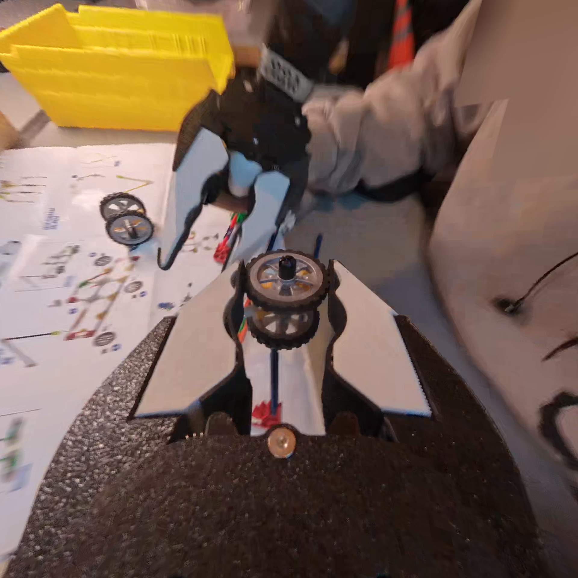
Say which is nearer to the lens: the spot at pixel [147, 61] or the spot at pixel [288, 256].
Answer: The spot at pixel [288, 256].
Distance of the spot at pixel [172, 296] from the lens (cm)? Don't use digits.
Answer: Twenty-five centimetres.
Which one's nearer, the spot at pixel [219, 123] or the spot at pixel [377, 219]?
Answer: The spot at pixel [219, 123].
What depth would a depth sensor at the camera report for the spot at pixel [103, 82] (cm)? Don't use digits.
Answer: Thirty-five centimetres.
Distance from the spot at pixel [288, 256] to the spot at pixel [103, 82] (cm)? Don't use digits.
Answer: Forty-five centimetres.
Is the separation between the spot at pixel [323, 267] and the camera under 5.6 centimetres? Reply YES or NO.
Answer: NO.
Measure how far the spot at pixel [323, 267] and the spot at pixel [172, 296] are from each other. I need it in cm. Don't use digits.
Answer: Eighteen centimetres.
